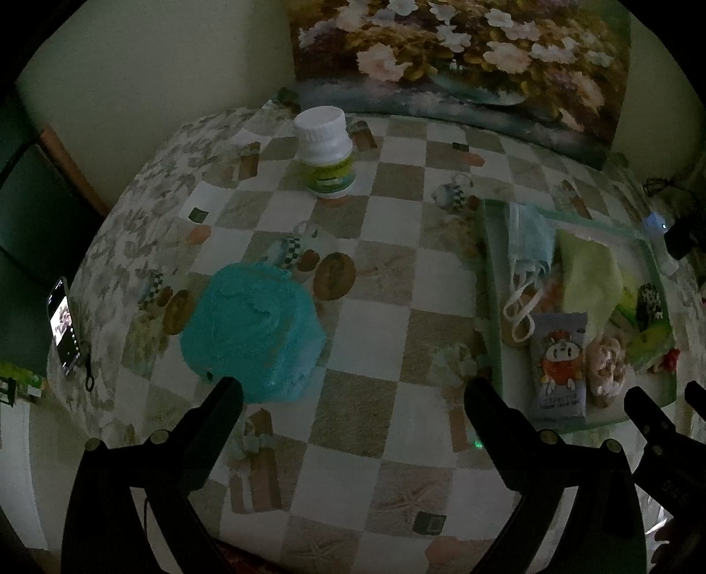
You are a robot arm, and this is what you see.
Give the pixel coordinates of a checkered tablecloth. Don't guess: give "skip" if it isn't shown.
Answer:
column 380, row 309
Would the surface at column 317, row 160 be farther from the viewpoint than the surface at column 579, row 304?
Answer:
Yes.
